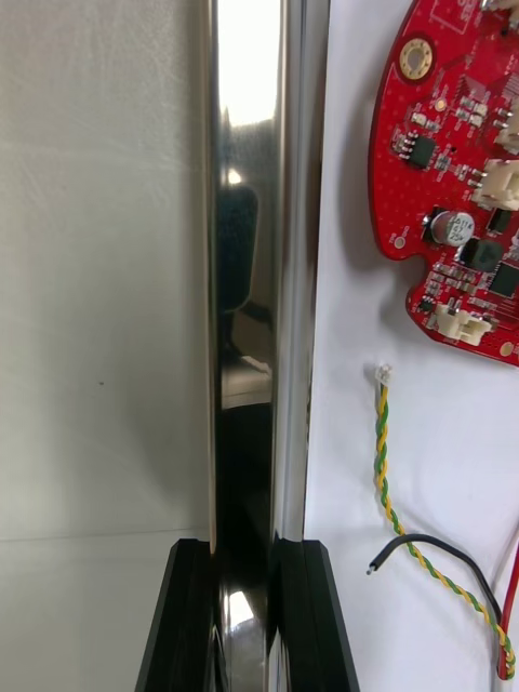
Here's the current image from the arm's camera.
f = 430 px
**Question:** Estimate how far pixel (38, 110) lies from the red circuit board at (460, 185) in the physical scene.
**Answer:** ~3.4 inches

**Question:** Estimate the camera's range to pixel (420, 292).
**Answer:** ~3.7 inches

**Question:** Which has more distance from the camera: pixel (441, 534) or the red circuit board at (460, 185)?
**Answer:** pixel (441, 534)

